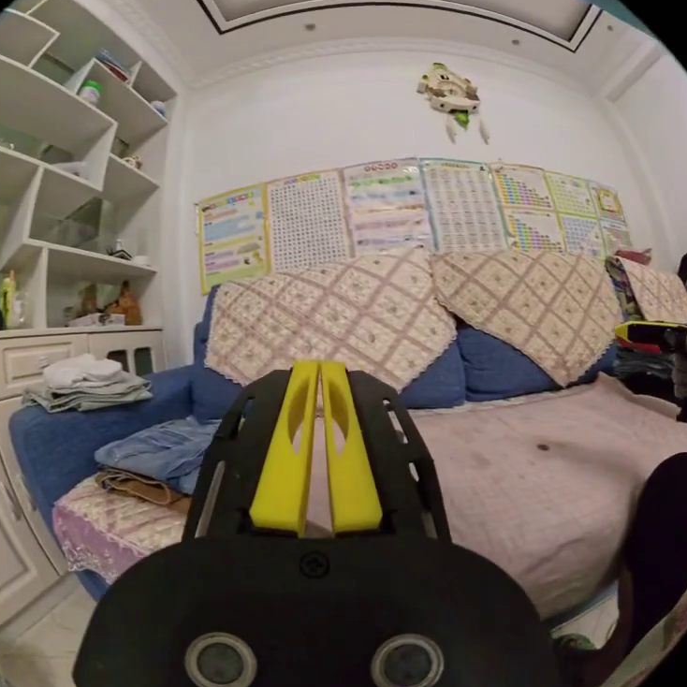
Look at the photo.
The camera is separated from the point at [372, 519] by 2.3 inches.
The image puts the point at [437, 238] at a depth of 59.7 inches.
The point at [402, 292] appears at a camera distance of 43.5 inches.
